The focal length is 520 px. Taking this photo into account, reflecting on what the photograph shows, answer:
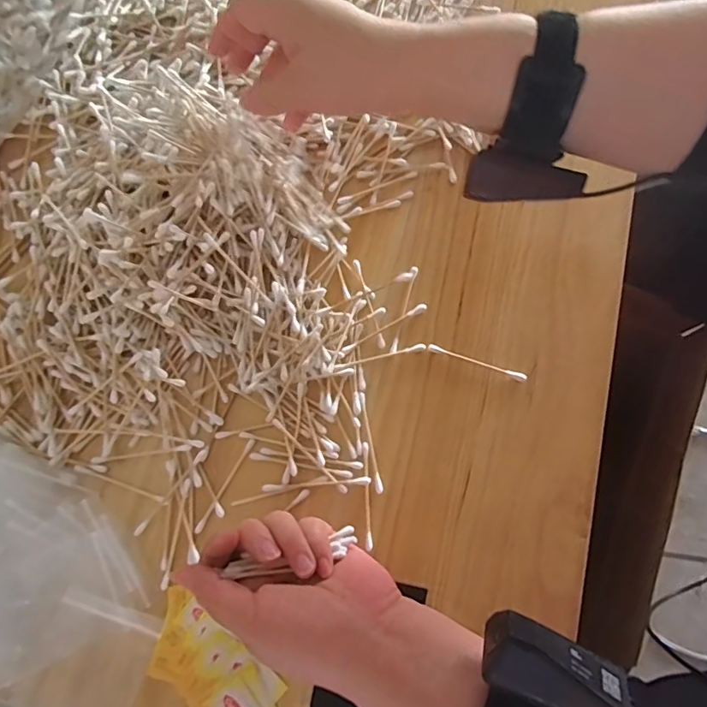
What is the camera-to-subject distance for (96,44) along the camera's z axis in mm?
453

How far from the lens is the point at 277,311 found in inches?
14.99

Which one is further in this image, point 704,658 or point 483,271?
point 704,658

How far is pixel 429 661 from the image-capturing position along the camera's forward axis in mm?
261

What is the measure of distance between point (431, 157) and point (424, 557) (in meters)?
0.312

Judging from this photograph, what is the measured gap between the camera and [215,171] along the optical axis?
381 mm

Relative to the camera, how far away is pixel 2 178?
43.1 centimetres

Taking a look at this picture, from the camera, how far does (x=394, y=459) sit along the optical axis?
36.4 centimetres

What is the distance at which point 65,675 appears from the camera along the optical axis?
32.6 cm

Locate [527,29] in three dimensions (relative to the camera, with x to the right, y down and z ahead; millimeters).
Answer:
(95, -176, 282)

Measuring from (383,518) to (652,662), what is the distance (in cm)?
67.3

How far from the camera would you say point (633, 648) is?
1.458 feet

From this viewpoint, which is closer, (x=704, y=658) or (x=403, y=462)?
(x=403, y=462)

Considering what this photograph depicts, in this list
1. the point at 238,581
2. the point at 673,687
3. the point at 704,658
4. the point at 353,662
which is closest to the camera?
the point at 353,662

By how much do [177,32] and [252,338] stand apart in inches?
10.92

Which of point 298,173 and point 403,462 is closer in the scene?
point 403,462

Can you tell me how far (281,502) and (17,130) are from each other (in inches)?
15.11

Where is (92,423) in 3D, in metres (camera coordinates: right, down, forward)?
(-0.185, 0.050, 0.368)

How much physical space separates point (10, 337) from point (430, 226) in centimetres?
32.7

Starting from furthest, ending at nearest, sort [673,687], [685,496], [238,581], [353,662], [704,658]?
1. [685,496]
2. [704,658]
3. [673,687]
4. [238,581]
5. [353,662]

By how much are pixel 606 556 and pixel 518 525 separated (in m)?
0.200

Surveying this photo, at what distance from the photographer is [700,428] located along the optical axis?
0.846 meters

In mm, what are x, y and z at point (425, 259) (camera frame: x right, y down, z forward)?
(57, -74, 406)
